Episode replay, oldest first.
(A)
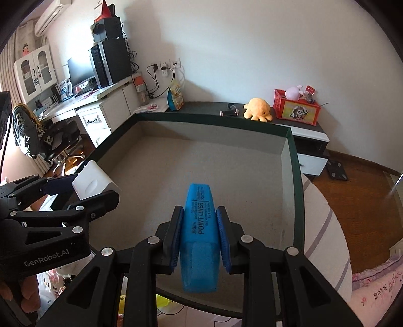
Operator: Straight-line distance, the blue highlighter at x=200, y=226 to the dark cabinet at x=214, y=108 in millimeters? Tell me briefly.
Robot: Best guess: 1120 mm.
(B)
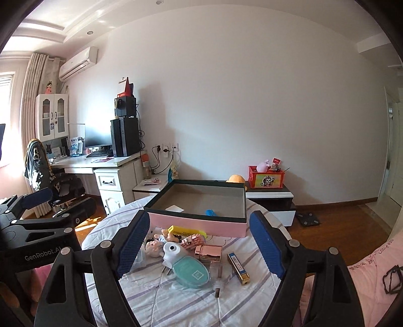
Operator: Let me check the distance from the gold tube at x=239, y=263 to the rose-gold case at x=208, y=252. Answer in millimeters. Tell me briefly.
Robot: 66 mm or so.
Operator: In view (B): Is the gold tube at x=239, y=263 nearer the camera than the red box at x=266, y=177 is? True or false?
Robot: True.
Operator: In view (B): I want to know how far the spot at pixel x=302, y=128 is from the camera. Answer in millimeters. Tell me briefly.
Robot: Somewhere near 1363 mm.
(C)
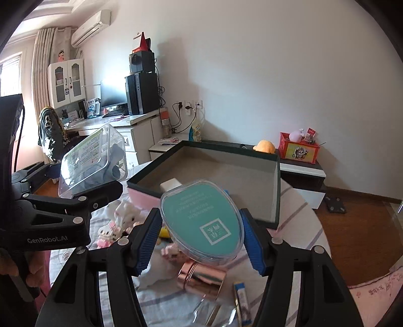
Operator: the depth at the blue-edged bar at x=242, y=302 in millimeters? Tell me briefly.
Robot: I'd say 130 mm.
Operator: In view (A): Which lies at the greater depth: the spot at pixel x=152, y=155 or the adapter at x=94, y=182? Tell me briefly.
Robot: The farther one is the spot at pixel x=152, y=155.
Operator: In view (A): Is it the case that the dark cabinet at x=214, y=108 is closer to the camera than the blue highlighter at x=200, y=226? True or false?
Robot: False.
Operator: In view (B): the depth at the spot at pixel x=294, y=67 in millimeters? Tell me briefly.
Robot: Looks like 1180 mm.
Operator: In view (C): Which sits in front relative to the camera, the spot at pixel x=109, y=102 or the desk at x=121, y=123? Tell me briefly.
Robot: Pretty sure it's the desk at x=121, y=123.
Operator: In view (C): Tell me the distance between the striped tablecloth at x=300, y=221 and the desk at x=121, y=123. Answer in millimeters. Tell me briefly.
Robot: Looks like 1238 mm.
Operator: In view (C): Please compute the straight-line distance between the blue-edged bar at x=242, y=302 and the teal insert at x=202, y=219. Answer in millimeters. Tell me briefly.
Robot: My estimate is 132 mm.
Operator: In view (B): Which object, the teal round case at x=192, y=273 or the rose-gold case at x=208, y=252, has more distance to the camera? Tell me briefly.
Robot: The rose-gold case is further away.
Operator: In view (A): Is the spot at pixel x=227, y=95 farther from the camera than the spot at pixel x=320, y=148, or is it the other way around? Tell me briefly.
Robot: Probably the spot at pixel x=227, y=95.
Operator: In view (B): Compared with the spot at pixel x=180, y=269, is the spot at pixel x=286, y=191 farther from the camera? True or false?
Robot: True.
